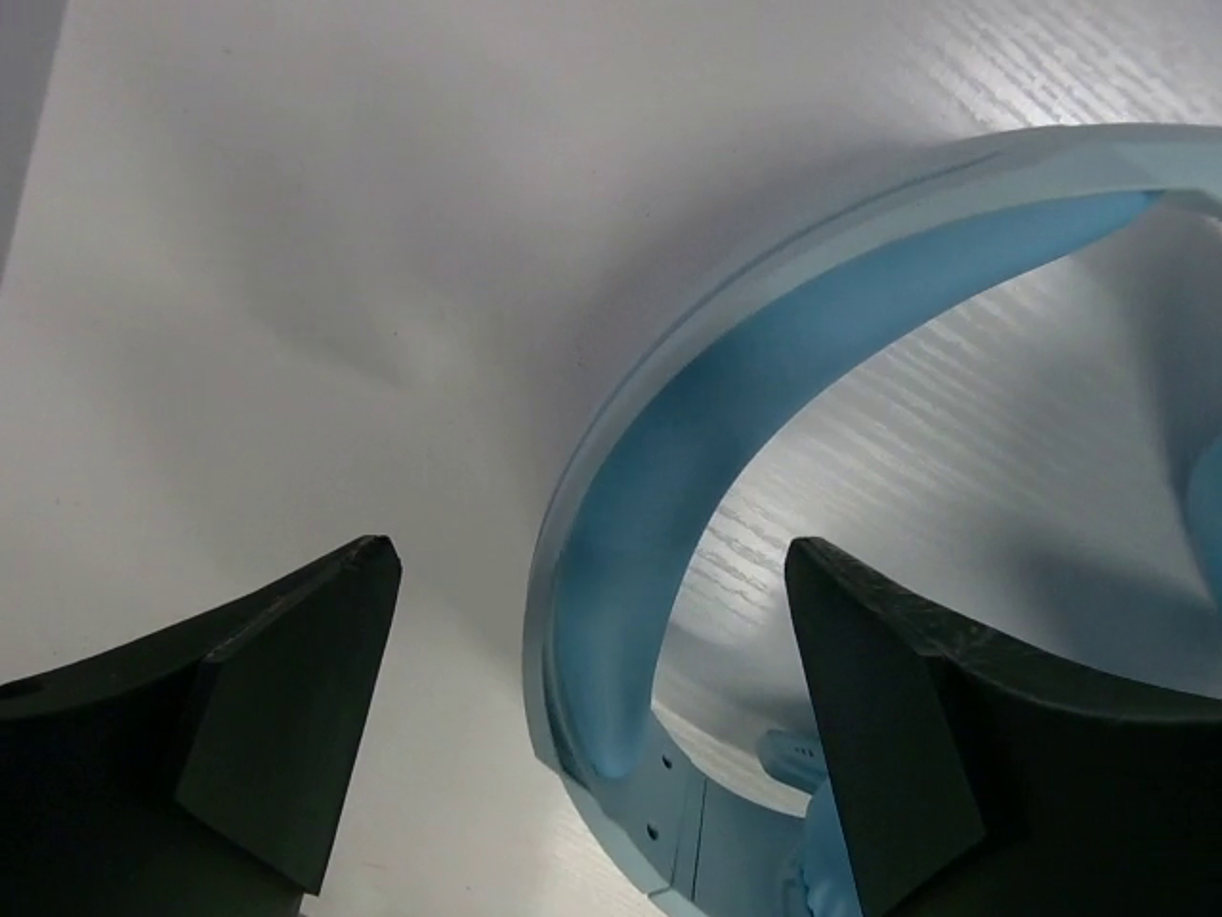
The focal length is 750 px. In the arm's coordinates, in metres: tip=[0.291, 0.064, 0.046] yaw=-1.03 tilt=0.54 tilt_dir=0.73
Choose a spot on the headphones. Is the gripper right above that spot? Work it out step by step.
Headphones: at (986, 209)
Going straight down, the gripper lands at: (587, 550)
Error right in the picture ≈ 0.060 m
Error up in the picture ≈ 0.065 m
Picture right, in the arm's axes = (cos(yaw), sin(yaw)) = (cos(-1.03), sin(-1.03)) = (0.515, -0.857)
Picture up, in the arm's axes = (-sin(yaw), cos(yaw)) = (0.857, 0.515)
Move = error right · picture right + error up · picture up = 0.060 · (0.515, -0.857) + 0.065 · (0.857, 0.515) = (0.087, -0.018) m
Goal = tip + move = (0.291, 0.064) + (0.087, -0.018) = (0.378, 0.046) m
Distance to move = √(0.087² + (-0.018)²) = 0.089 m
Lined up (within 0.02 m)? 0.089 ≥ 0.02, so no
